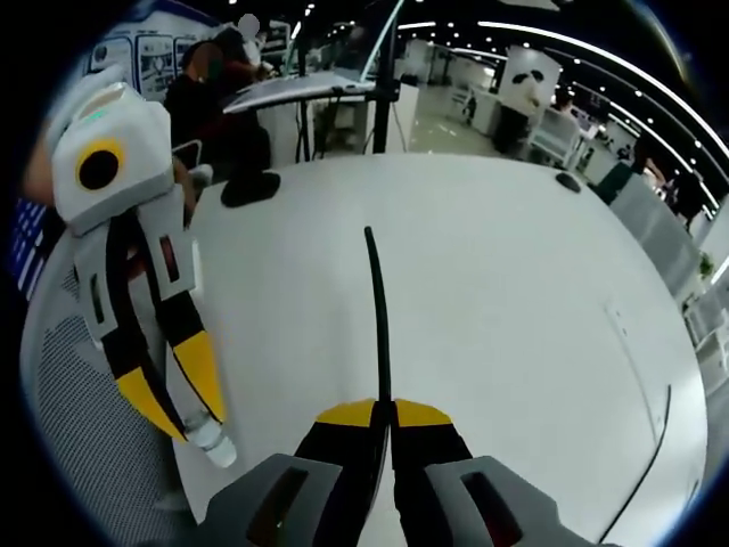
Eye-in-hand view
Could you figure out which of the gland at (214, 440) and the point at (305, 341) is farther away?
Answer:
point at (305, 341)
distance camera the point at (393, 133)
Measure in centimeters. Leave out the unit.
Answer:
150.2
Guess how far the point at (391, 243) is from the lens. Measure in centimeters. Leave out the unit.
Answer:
28.6
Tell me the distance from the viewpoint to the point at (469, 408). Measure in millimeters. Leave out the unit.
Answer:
176
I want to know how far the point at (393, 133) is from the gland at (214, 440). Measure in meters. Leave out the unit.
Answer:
1.844
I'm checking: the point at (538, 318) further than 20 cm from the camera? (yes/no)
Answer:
yes
